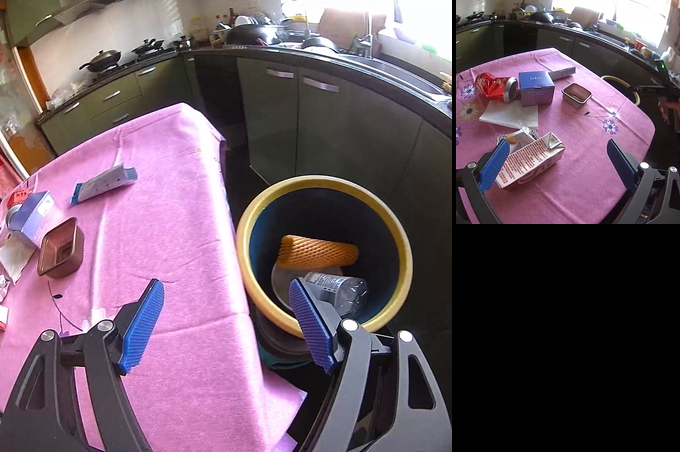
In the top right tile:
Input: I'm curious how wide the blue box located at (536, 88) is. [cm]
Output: My estimate is 8 centimetres.
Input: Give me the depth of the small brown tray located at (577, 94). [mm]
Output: The camera is 347 millimetres from the small brown tray located at (577, 94).
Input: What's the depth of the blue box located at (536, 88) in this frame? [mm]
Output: The depth is 256 millimetres.
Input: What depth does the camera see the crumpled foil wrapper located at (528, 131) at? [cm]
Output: That's 21 centimetres.
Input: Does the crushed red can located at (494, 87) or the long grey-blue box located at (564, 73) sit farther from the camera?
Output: the long grey-blue box
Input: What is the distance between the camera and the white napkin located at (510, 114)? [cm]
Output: Roughly 25 centimetres from the viewpoint.
